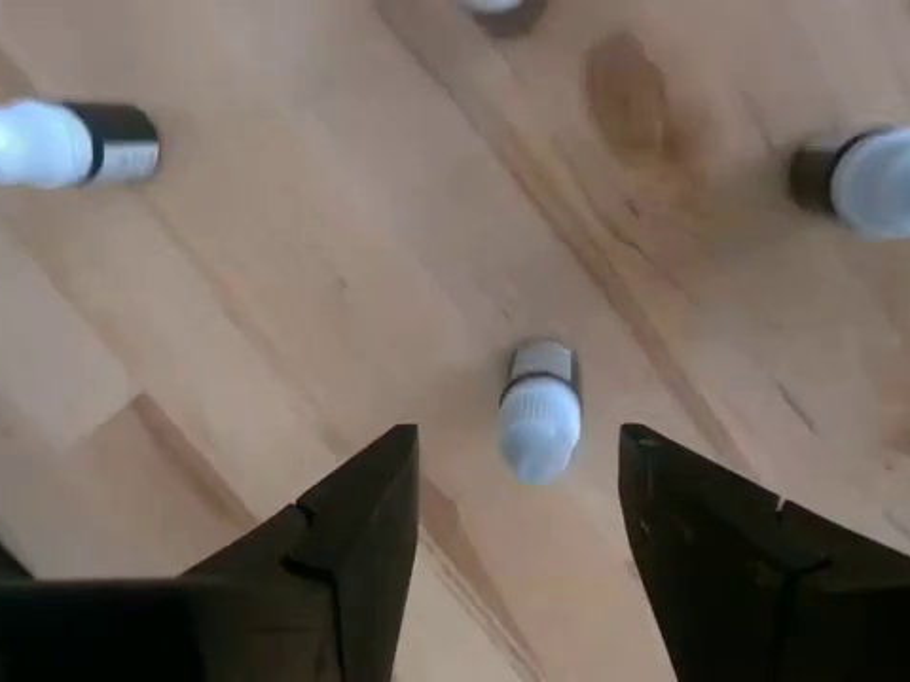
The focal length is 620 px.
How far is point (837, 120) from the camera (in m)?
0.129
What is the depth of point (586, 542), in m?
0.172
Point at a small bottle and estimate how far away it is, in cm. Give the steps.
Position in the image: (46, 144)
Edge pixels: (46, 187), (51, 104)
Size in the image = √((51 − 46)² + (187 − 104)²) = 83 px
True size ≈ 1.8 cm
Distance from the camera = focal length × true size / size in the image = 620 × 1.8 / 83 = 13.4 cm
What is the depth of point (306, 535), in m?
0.066
